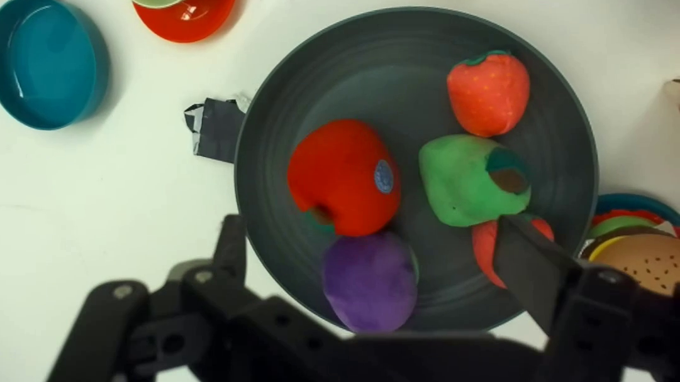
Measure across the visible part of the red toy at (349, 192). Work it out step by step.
True size ≈ 8.2 cm
Opposite edges: (317, 129), (371, 233)
Apparent size = √((371 − 317)² + (233 − 129)²) = 117 px
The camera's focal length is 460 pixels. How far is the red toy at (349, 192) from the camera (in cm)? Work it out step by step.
Distance = focal length × true size / apparent size = 460 × 8.2 / 117 = 32.2 cm
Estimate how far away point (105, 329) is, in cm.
9.6
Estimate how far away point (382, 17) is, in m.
0.309
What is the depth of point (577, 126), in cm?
29.7
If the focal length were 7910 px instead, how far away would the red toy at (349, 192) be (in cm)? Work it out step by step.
Distance = focal length × true size / apparent size = 7910 × 8.2 / 117 = 554.4 cm
